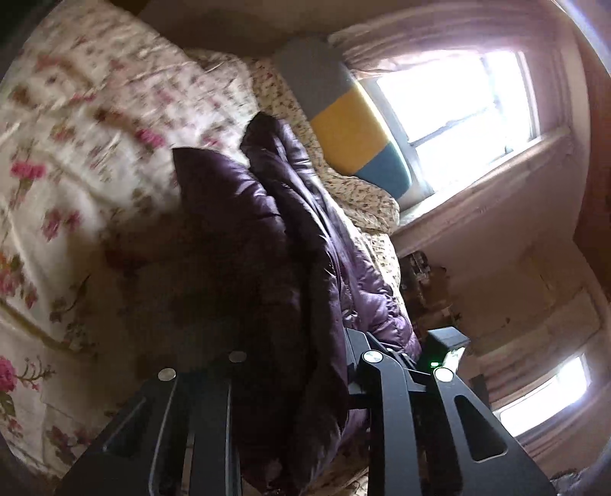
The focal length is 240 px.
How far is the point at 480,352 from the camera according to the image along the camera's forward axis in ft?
6.94

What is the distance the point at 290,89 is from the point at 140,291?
40.70 inches

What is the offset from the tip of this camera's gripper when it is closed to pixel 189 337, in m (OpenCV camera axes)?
(-0.075, 0.018, 0.004)

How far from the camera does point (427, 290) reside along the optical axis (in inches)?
82.62

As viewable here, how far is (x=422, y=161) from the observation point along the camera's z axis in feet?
5.02

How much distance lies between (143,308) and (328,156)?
44.06 inches

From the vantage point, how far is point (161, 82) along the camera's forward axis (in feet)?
0.69

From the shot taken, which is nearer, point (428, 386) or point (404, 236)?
point (428, 386)

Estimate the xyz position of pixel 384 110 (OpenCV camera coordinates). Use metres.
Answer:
(0.508, -0.933, 1.248)

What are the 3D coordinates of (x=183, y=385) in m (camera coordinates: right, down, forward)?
(-0.042, 0.045, 0.065)

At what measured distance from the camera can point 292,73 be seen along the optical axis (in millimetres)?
809

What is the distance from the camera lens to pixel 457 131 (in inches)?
51.89

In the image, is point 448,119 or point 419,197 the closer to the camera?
point 448,119

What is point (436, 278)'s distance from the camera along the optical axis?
218.3 cm

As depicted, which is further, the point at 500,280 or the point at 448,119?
the point at 500,280

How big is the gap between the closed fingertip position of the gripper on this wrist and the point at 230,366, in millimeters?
61

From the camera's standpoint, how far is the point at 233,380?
70 millimetres

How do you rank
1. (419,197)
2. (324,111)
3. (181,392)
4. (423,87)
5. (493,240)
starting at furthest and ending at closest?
(493,240) → (419,197) → (423,87) → (324,111) → (181,392)

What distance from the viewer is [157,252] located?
0.14m

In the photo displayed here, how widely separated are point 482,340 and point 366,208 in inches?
95.84

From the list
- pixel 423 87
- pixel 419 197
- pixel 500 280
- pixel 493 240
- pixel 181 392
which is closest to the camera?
pixel 181 392

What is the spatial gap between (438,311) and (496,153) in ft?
5.00

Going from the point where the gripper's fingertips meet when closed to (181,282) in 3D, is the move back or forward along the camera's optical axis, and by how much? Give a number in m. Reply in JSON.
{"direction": "forward", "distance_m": 0.020}

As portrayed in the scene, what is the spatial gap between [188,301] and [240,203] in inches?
3.38

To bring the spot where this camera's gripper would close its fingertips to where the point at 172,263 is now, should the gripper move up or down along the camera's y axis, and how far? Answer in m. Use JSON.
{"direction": "up", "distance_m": 0.029}

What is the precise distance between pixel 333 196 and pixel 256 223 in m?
1.19

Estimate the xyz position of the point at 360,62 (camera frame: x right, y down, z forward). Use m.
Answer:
(0.285, -0.997, 0.883)
